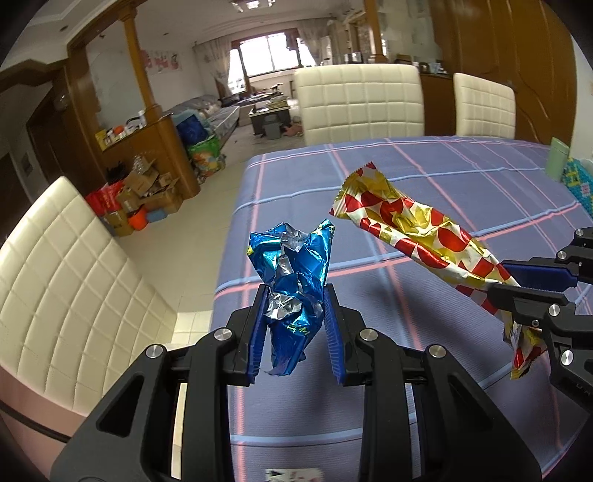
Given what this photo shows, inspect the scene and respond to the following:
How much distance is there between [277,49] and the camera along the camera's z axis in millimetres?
4188

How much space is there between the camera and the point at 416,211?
14.5cm

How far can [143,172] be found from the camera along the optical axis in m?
1.704

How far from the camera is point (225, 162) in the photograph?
2.719 metres

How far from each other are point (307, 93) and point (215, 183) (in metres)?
1.978

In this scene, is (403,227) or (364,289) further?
(364,289)

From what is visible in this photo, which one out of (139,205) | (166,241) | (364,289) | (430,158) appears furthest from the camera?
(139,205)

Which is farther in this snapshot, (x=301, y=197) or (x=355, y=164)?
(x=355, y=164)

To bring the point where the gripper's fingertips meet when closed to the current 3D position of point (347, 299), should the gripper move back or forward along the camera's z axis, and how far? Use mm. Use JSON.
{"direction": "forward", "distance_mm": 90}

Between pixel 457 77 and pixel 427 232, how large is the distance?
0.872 meters

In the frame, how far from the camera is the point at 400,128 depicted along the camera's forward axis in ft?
1.996

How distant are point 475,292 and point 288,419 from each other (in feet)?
0.550

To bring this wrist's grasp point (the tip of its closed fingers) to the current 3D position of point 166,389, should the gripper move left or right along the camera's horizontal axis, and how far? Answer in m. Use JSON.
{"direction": "left", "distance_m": 0.042}

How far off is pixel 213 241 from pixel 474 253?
165.0 centimetres

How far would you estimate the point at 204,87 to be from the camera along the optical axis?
445.1cm

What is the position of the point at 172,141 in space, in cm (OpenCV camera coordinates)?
(-116.6, -91.0, 179.2)

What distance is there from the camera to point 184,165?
6.588 ft

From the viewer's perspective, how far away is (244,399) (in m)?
0.159

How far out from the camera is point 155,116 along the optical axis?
160.1 centimetres

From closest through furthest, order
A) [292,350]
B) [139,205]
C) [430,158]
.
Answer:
[292,350]
[430,158]
[139,205]

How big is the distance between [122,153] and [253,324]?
251.6 cm

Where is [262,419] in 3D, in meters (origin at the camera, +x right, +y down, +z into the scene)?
(-0.027, 0.150, 0.144)

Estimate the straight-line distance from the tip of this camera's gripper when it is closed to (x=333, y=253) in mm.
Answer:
146

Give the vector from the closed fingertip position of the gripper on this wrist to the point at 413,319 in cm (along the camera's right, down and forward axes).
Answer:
(11.2, 4.3, 5.7)

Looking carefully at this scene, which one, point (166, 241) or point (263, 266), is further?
point (166, 241)

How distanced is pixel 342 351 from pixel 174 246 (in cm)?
184.0

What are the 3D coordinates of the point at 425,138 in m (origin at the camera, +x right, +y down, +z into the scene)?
(0.345, -0.265, 0.497)
